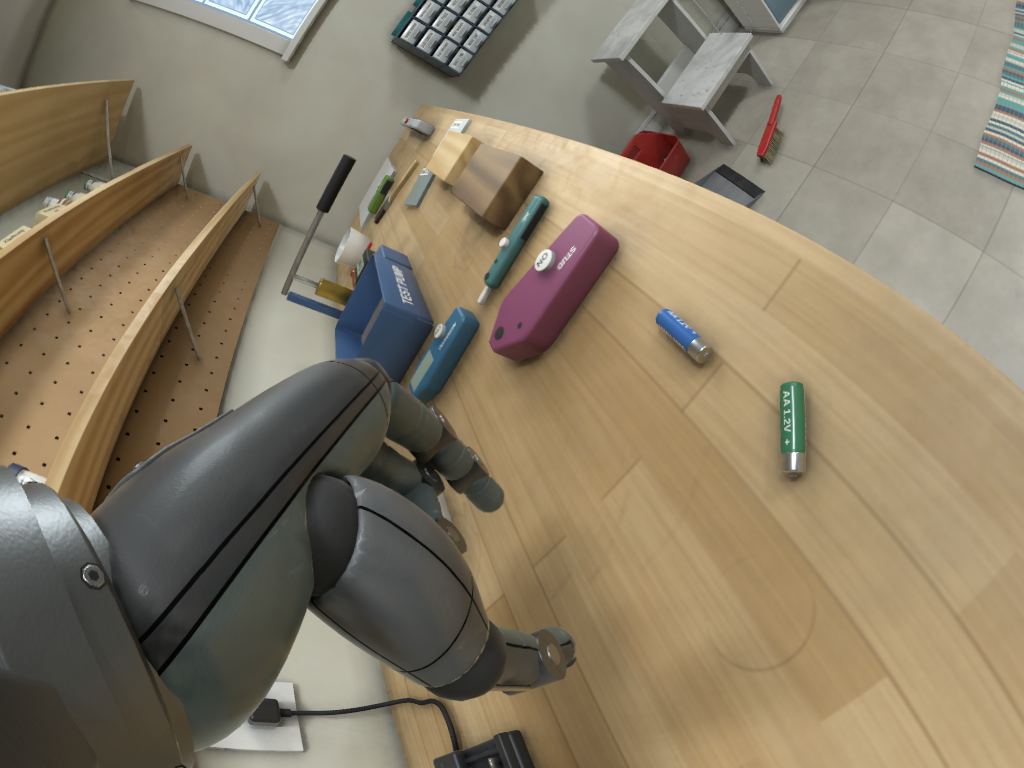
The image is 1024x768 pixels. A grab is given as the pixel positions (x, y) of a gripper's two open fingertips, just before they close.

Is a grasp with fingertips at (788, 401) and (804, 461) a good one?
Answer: No

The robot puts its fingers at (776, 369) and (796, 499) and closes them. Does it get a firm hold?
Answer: Yes

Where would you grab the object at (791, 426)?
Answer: [[767, 433], [826, 427]]

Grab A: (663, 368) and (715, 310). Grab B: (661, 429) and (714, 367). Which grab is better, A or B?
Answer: A

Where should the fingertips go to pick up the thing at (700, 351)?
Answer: [[671, 358], [703, 316]]

